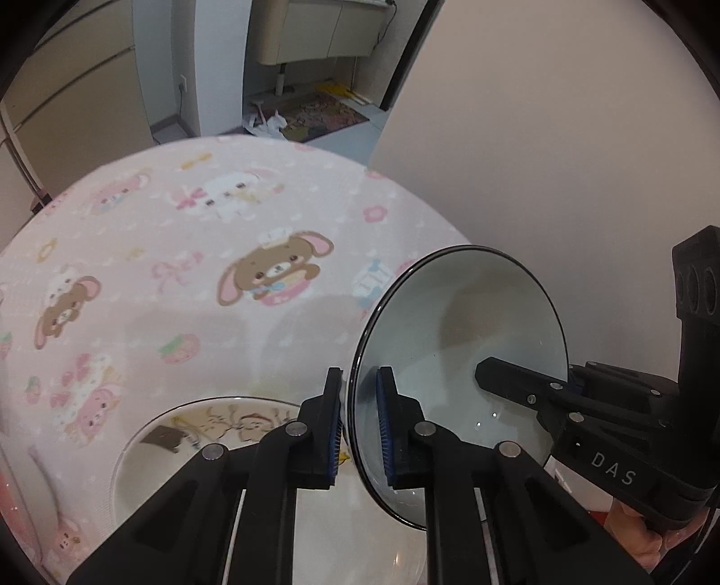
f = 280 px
depth of the point at (505, 422)
Tell me briefly. -> Estimated at 5.2 inches.
How far away from the viewer does the point at (414, 275) sit? Tell me briefly. -> Somewhere near 4.4 inches.
The point at (505, 422) from the point at (155, 122), distance? Tell me briefly. -> Best guess: 75.3 inches.
How far does the point at (407, 317) sit from the point at (535, 105)? Answer in a sentence. -> The distance is about 12.0 inches.
Kindly provide the distance between the point at (278, 363) and the point at (414, 275). Answer in a sentence. -> They're about 4.4 inches apart.
